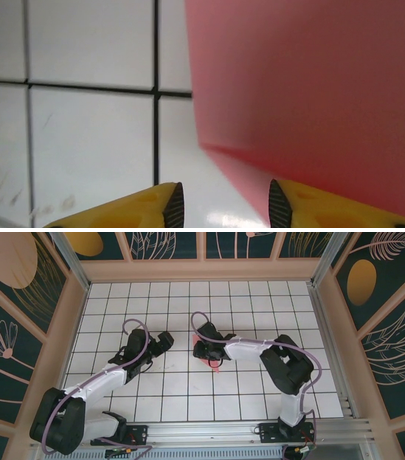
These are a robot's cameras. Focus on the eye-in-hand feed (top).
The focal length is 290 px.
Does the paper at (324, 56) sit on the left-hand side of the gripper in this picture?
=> no
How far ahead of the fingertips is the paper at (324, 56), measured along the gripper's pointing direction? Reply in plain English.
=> The gripper's remaining advance to be level with the paper at (324, 56) is 3.3 centimetres.
